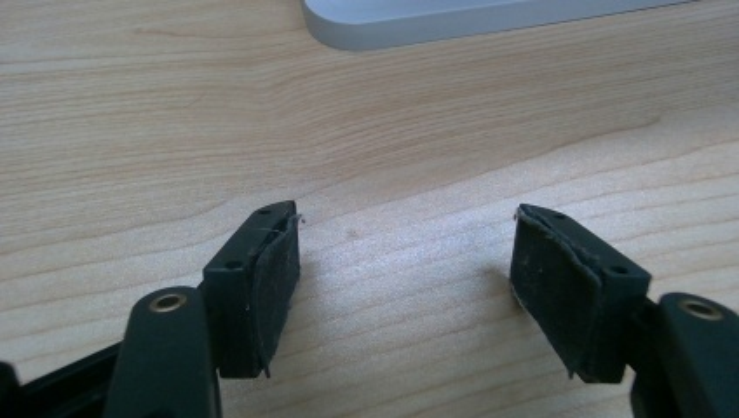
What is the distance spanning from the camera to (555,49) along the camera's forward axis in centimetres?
15.9

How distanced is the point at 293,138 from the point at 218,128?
0.028 meters

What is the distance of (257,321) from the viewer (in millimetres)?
68

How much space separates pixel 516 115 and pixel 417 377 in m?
0.098

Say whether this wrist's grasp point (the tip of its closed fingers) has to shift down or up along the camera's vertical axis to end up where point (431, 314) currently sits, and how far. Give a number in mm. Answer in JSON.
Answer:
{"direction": "down", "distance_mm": 21}

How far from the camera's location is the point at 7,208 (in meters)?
0.118

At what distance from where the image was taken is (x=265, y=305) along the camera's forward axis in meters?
0.072

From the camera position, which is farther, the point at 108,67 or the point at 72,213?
the point at 108,67

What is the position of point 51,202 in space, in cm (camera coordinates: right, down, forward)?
(-10.1, -0.2, 11.9)

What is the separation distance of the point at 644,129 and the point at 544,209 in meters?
0.082

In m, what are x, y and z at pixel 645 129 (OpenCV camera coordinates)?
(0.101, -0.029, 0.137)

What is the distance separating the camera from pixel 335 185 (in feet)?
0.405

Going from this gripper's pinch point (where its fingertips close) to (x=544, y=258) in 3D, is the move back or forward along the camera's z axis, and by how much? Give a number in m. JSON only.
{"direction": "back", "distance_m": 0.034}

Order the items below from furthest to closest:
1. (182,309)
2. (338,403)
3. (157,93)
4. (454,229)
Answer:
(157,93), (454,229), (338,403), (182,309)

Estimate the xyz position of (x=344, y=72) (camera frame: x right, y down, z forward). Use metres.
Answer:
(-0.010, -0.054, 0.150)

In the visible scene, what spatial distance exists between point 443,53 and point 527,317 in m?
0.109

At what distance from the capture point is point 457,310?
0.104m

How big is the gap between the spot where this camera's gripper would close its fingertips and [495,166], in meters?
0.042

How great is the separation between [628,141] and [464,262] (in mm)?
79

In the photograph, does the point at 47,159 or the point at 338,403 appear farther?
the point at 47,159

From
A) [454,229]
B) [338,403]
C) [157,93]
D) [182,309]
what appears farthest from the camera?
[157,93]

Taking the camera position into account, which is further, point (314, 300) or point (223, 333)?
point (314, 300)

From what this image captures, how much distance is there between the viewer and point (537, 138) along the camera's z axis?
0.440ft

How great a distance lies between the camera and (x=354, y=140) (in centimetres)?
13.3

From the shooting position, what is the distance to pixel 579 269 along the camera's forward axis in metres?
0.069

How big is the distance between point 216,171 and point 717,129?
0.586 feet

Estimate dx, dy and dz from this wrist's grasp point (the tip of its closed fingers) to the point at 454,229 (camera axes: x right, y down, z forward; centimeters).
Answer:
(1.6, -0.1, 0.3)
